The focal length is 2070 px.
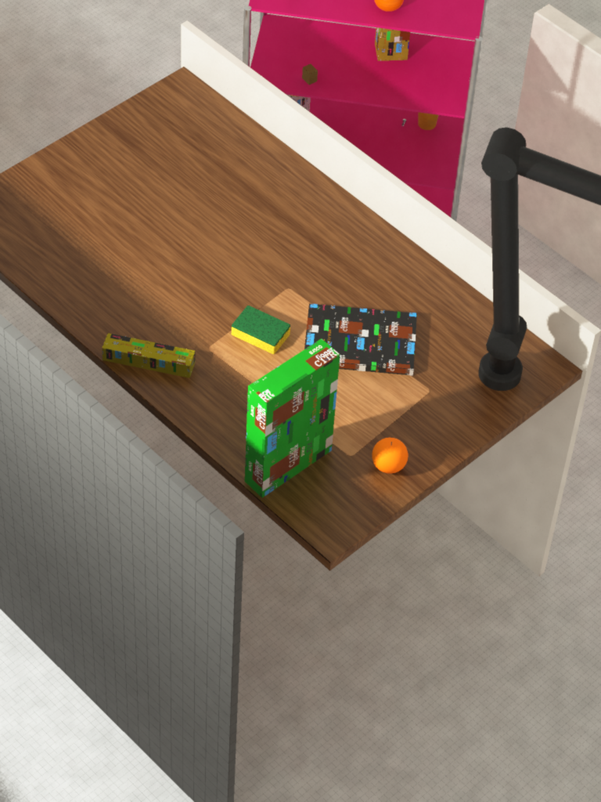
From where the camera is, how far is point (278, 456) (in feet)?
13.70

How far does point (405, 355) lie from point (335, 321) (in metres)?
0.18

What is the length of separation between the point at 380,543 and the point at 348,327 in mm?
806

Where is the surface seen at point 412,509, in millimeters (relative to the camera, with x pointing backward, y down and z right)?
(-5207, 273, 283)

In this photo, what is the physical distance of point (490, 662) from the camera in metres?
4.93

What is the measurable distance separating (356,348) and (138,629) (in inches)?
30.01

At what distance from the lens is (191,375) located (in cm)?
444.3

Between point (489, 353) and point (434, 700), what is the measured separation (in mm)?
895

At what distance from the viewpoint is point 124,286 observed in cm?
459.9

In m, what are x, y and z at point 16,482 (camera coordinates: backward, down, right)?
(-4.430, 0.175, -0.607)

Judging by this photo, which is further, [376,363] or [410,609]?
[410,609]

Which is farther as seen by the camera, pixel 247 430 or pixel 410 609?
pixel 410 609

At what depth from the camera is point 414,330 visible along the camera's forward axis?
452.5 cm

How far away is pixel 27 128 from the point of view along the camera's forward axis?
6.03m

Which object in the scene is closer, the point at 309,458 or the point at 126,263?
the point at 309,458

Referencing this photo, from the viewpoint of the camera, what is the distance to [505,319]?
4306 mm

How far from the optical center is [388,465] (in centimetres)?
425.3
